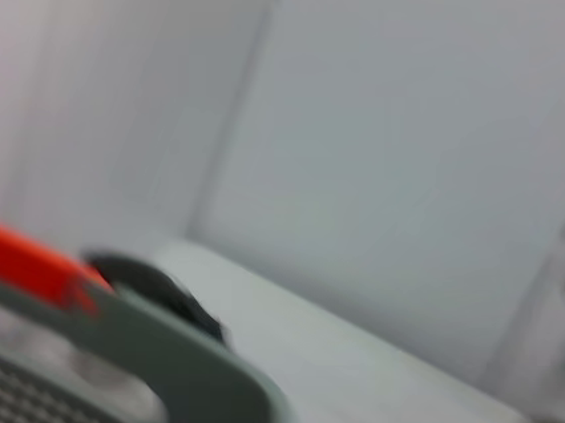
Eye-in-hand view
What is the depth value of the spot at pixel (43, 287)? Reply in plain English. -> Somewhere near 416 millimeters.
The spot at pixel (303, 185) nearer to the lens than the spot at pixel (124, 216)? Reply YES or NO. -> NO
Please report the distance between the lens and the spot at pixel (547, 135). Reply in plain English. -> 856 millimeters from the camera.
